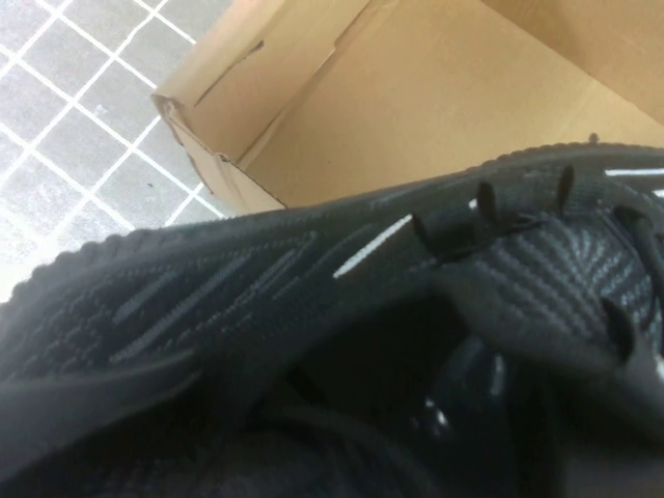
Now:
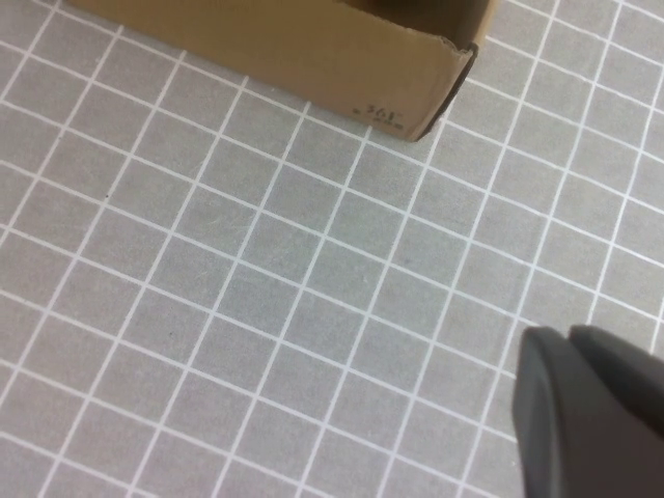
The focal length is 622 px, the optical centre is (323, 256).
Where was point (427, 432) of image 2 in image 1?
out of view
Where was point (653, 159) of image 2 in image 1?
out of view
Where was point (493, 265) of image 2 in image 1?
out of view
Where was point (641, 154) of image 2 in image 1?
out of view
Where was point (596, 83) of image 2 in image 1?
out of view
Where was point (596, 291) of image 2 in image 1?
out of view
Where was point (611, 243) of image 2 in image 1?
out of view
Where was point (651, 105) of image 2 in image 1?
out of view
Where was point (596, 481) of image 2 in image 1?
on the gripper
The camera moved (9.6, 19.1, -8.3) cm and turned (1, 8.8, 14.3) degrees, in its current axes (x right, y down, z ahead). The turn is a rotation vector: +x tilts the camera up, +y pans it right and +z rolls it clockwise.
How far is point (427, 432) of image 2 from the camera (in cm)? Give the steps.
Match in image 1: out of view, so can't triangulate
Depth by eye ~ 41.0 cm
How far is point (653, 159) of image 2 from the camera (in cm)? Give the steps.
Match in image 1: out of view, so can't triangulate
Depth by eye ~ 47.5 cm
